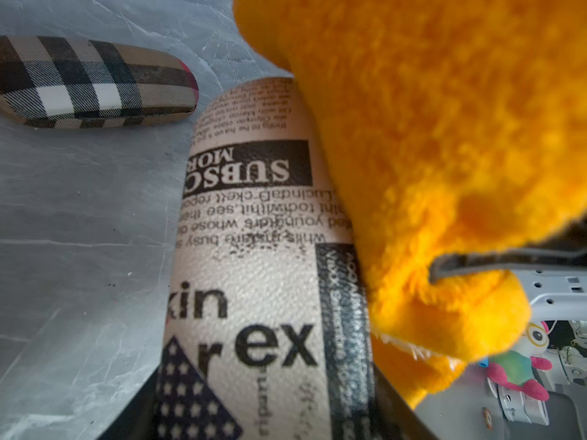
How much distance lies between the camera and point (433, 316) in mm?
81

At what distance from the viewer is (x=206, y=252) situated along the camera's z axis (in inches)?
2.59

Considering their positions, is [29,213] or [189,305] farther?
[29,213]

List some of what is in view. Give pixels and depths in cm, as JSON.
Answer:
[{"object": "long cream newspaper-print eyeglass case", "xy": [258, 266], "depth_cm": 6.5}]

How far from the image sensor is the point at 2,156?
14.6 cm

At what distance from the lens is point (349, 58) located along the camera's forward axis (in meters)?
0.061

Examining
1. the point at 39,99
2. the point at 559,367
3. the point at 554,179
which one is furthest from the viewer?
the point at 559,367

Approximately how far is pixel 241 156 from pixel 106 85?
174 mm

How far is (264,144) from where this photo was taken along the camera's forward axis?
0.076 metres

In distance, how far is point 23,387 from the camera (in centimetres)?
13.1

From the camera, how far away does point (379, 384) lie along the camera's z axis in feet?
0.270

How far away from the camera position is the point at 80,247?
16.5 centimetres

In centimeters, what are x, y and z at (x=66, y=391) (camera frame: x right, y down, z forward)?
(-14.4, 10.2, 14.3)

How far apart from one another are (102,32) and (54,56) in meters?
0.091

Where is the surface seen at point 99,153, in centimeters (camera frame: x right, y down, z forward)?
(-16.1, -5.2, 18.9)

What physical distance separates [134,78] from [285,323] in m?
0.222

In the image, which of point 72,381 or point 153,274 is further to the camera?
point 153,274
